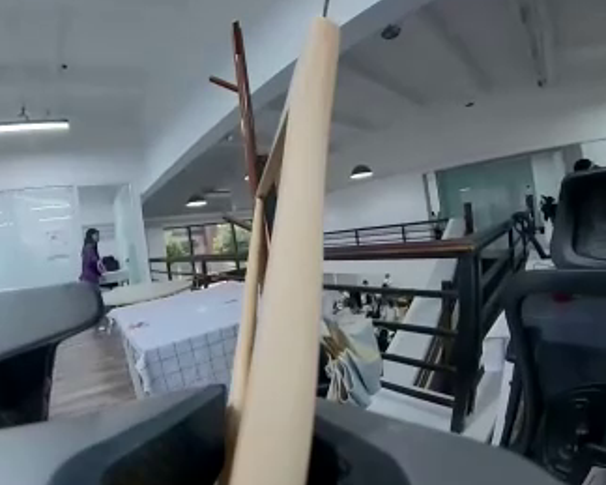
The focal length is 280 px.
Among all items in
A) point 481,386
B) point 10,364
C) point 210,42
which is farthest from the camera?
point 210,42

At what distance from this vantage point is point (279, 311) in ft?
0.257

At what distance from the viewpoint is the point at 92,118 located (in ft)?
11.861

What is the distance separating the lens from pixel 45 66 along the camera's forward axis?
2.259m

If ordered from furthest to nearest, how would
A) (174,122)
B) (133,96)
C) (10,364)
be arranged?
1. (133,96)
2. (174,122)
3. (10,364)

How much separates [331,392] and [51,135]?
5.131 m

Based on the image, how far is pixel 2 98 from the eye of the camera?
2300 mm

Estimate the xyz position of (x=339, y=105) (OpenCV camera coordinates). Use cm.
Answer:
(74.1, -252.3, 505.2)

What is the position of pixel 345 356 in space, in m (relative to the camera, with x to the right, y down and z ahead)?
(0.103, 0.260, 0.631)

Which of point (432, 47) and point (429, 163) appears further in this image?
point (429, 163)

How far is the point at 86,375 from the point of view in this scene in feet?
6.795

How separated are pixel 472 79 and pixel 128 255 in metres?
6.311

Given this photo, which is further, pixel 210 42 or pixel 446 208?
pixel 446 208

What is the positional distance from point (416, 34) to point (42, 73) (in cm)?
471.3

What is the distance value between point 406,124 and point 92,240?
621.1 centimetres

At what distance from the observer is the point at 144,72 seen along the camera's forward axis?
316.3 centimetres

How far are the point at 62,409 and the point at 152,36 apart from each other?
156.70 inches

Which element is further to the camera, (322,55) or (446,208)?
(446,208)

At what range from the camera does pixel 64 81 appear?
265.2cm

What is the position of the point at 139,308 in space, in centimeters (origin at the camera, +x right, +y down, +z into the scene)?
(-101.0, 41.6, 153.3)

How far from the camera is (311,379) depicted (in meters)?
0.074

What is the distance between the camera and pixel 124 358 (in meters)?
2.518

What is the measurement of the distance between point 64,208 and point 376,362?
4812 mm
